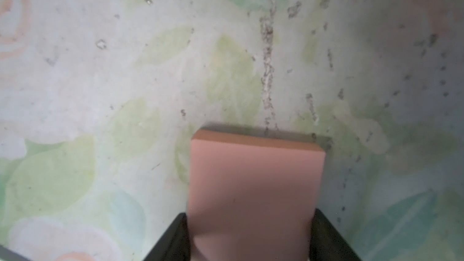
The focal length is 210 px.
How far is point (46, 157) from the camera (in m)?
0.096
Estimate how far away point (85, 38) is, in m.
0.083
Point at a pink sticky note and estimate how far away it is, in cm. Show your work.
Pixel: (254, 177)
Edge pixels: (188, 203), (313, 212)
Apparent size = √((313 - 188)² + (212 - 203)²) = 125 px
True size ≈ 5.0 cm
Distance from the camera = focal length · true size / apparent size = 210 · 5.0 / 125 = 8.4 cm
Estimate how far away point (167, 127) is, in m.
0.089
